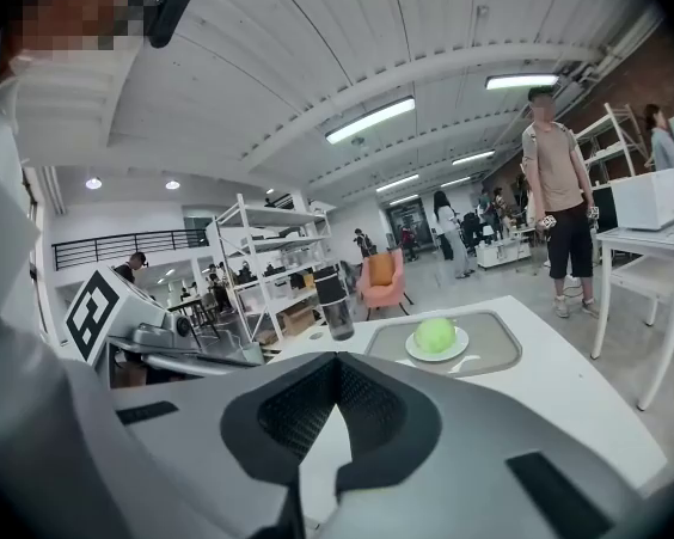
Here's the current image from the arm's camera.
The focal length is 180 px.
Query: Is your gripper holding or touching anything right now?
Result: No, your gripper doesn't appear to be holding or touching anything.
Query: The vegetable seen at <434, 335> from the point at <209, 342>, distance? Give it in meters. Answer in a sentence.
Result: The segment joining the vegetable seen at <434, 335> and the point at <209, 342> has a length of 3.35 metres.
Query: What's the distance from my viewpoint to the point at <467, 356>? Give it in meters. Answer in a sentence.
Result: The point at <467, 356> appears at a camera distance of 0.32 metres.
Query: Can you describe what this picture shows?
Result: A gripper faces a white table with a round light-green item on a white plate on a tray and a dark bottle nearby, in a large, bright room with white shelves, a pink and orange armchair and several people in the background.
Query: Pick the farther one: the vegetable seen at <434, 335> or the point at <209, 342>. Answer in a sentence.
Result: Of the vegetable seen at <434, 335> and the point at <209, 342>, the more remote from the camera is the point at <209, 342>.
